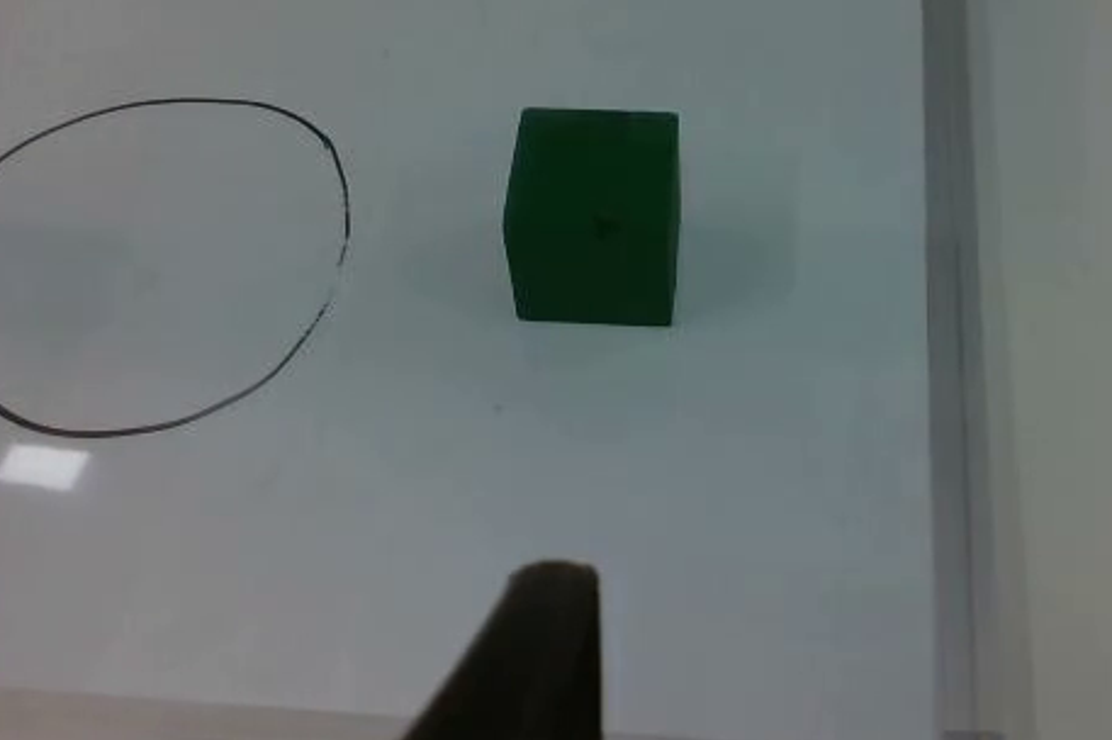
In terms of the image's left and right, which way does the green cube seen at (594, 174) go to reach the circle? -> left
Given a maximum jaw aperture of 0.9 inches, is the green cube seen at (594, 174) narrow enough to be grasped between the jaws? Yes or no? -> No
